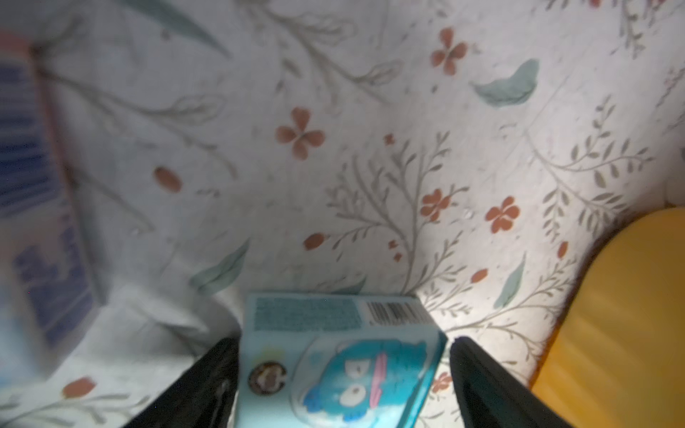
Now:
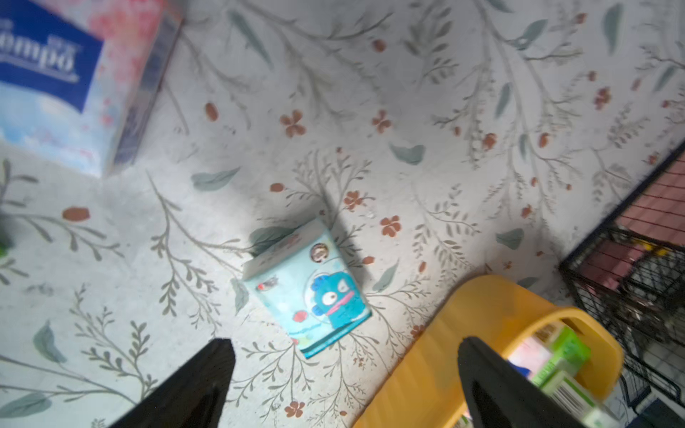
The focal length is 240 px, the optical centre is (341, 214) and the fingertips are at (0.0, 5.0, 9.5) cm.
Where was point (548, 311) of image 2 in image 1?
out of view
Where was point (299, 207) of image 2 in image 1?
[356, 251]
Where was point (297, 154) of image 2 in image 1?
[325, 179]
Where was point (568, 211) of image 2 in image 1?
out of view
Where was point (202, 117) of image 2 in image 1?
[159, 194]
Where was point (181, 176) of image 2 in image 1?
[175, 288]
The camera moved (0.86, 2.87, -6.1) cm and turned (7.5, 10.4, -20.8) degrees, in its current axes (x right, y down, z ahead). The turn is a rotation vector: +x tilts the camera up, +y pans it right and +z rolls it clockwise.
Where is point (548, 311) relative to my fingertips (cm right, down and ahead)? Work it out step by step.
In image 1: out of view, so can't triangulate
Estimated depth ≈ 15.1 cm
Right of the camera ≈ 13.1 cm
Down from the camera ≈ 5.7 cm
From the fingertips = (right, down, depth) − fingertips = (13.1, 5.7, 15.1) − (0.0, 5.0, 9.5) = (13.1, 0.7, 5.6) cm
Between the fingers? no
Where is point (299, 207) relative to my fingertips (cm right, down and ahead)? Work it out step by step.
In image 1: (356, 251)
Lens distortion: small
Corrected for the turn = (356, 251) rotated by (-7.5, -10.4, 20.8) degrees = (292, 279)
Parallax in y = 279 − 207 = 72 px
Pixels from centre = 279 − 214 = 65 px
Depth = (focal length × move down − pixels from centre × move ahead) / parallax = (240 × 2.87 − 65 × (-6.1)) / 72 = (688.8 − (-396.5)) / 72 = 1085.3 / 72 = 15.1 cm
Right of the camera = (x − centre x) × depth / focal length = (299 − 341) × 15.1 / 240 = -2.6 cm
Down from the camera = (y − centre y) × depth / focal length = (207 − 214) × 15.1 / 240 = -0.4 cm
From the fingertips = (right, down, depth) − fingertips = (-2.6, -0.4, 15.1) − (0.0, 5.0, 9.5) = (-2.6, -5.4, 5.6) cm
Between the fingers? no
